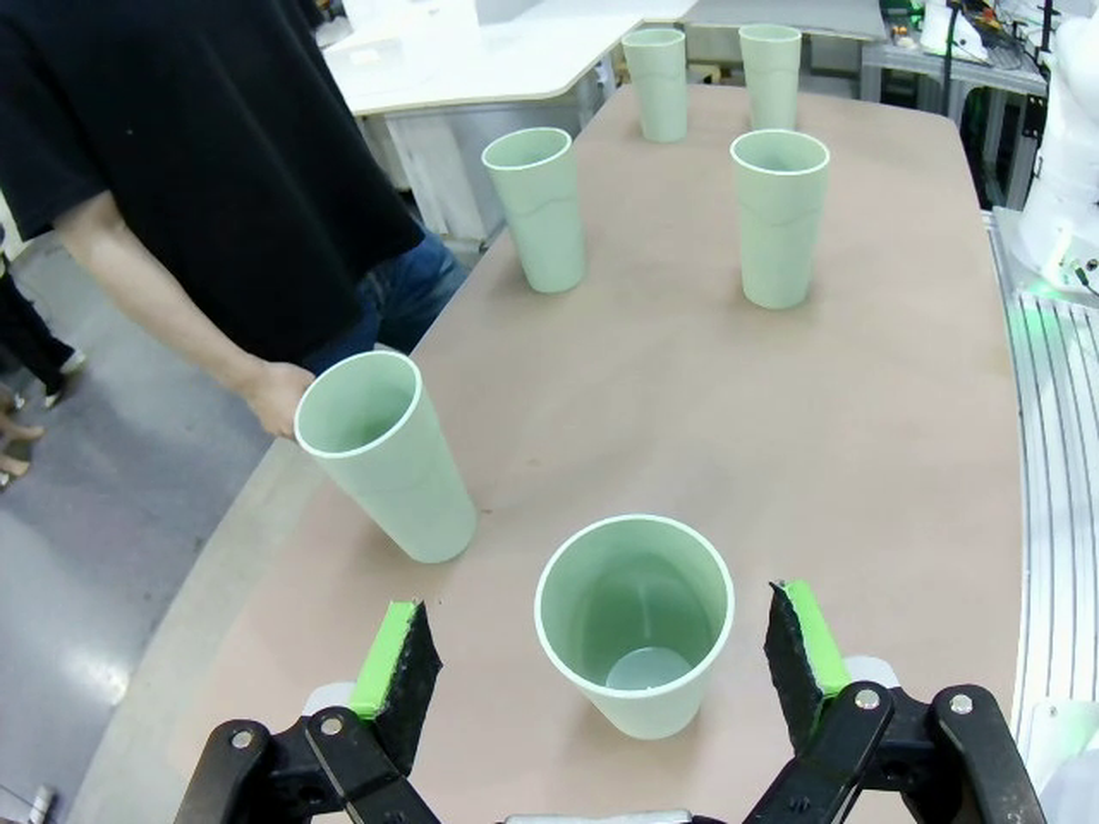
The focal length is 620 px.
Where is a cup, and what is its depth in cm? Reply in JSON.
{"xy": [402, 442], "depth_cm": 36.7}
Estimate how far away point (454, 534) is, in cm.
46.4
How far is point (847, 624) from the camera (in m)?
0.385
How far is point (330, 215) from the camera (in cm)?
72.4
